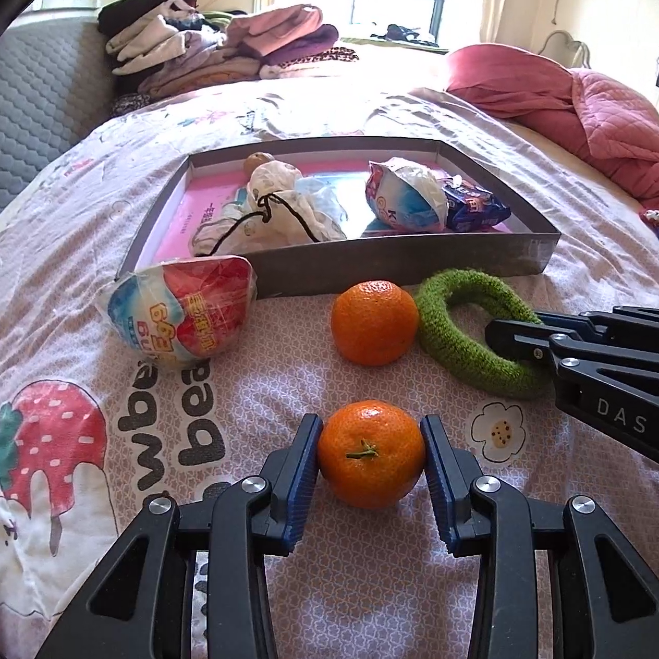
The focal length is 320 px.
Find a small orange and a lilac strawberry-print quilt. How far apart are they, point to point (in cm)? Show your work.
Small orange: at (372, 449), depth ≈ 9.6 cm
Lilac strawberry-print quilt: at (106, 437), depth ≈ 10.9 cm
Offset across the image ≈ 12.9 cm
Depth offset = 10.9 - 9.6 = 1.3 cm
Straight-line distance = sqrt(offset across the image^2 + depth offset^2) = sqrt(12.9^2 + 1.3^2) = 13.0 cm
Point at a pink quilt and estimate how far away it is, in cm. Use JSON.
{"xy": [603, 122], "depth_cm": 45.6}
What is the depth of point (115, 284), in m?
0.112
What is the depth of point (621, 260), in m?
0.270
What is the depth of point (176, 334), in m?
0.117
